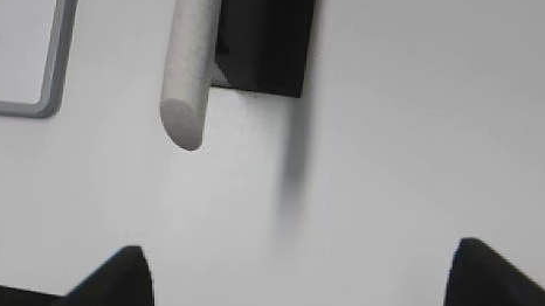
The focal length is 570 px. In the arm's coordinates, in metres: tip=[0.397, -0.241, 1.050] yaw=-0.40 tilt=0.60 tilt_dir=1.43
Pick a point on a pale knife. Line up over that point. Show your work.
Pale knife: at (193, 41)
Spot straight below the gripper: (364, 267)
Gap right in the image: about -0.069 m
Gap up in the image: about 0.106 m
Image right, in the arm's axes = (cos(yaw), sin(yaw)) = (cos(-0.40), sin(-0.40)) = (0.921, -0.389)
Image up, in the arm's axes = (-sin(yaw), cos(yaw)) = (0.389, 0.921)
Move = gap right * image right + gap up * image up = -0.069 * (0.921, -0.389) + 0.106 * (0.389, 0.921) = (-0.022, 0.124) m
Target = tip + move = (0.397, -0.241) + (-0.022, 0.124) = (0.375, -0.117) m
Length of the move = sqrt((-0.022)^2 + 0.124^2) = 0.126 m
Lined up before the move (within 0.02 m)? 0.126 >= 0.02, so no
